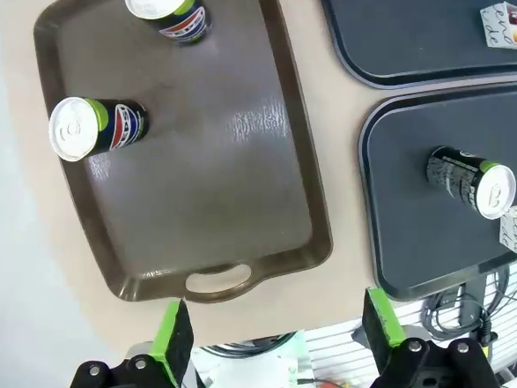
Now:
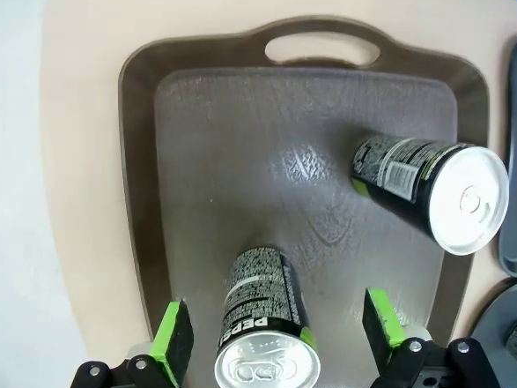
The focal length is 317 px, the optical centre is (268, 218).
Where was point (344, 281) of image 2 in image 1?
[192, 118]
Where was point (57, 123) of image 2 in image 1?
[11, 77]
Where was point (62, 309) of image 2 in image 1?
[26, 203]
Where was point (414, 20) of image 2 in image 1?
out of view
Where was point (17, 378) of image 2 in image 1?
[10, 294]
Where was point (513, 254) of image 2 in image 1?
[376, 70]
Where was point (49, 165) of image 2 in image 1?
[9, 103]
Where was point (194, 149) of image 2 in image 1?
[77, 61]
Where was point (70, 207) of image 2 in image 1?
[22, 124]
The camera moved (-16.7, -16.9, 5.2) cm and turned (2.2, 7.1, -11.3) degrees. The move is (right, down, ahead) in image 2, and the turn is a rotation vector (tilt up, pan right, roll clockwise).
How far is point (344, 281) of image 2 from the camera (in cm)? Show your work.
In image 1: (192, 118)
Lens distortion: small
Corrected for the turn = (192, 118) rotated by (-2.2, -7.1, 11.3) degrees = (171, 111)
Parallax in x = 171 - 344 = -173 px
Pixels from centre = 171 - 268 = -97 px
Depth = (focal length * move right - pixels from centre * move ahead) / parallax = (317 * (-16.7) - (-97) * 5.2) / (-173) = (-5293.9 - (-504.4)) / (-173) = -4789.5 / (-173) = 27.7 cm
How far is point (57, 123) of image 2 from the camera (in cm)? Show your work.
In image 1: (11, 77)
Lens distortion: too large to triangulate
Estimated depth ≈ 20.9 cm
